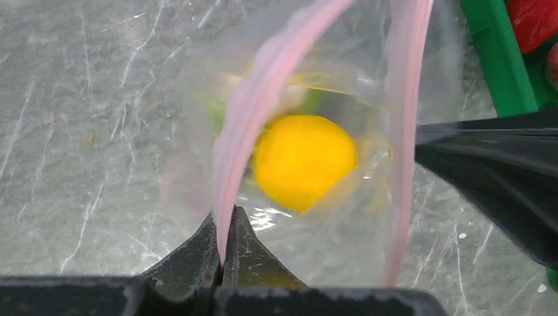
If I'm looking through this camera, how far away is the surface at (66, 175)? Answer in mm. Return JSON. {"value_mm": 385}
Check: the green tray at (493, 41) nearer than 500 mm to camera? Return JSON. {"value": true}
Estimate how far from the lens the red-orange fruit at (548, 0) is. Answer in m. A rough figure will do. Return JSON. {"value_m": 0.38}
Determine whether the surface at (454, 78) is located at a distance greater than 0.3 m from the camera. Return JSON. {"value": true}
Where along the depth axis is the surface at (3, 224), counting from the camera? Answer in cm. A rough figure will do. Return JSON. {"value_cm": 38}
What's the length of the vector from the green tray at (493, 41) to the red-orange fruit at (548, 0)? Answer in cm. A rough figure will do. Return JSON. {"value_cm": 6}
